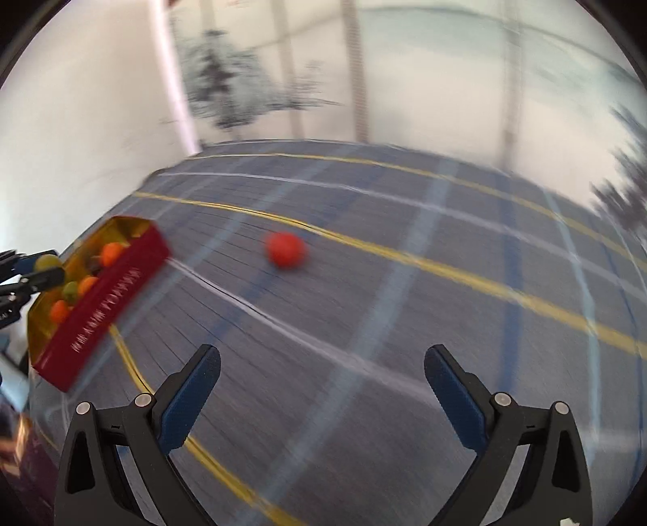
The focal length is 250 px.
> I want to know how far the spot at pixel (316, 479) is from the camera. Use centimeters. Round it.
10 centimeters.
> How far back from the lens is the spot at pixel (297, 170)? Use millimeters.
401 millimeters.
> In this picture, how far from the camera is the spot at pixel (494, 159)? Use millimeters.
574 millimeters.
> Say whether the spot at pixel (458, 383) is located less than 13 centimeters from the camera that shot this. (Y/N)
Y.
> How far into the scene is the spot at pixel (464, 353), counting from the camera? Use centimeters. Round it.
14 centimeters.
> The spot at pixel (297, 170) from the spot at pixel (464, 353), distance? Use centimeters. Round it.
38 centimeters.
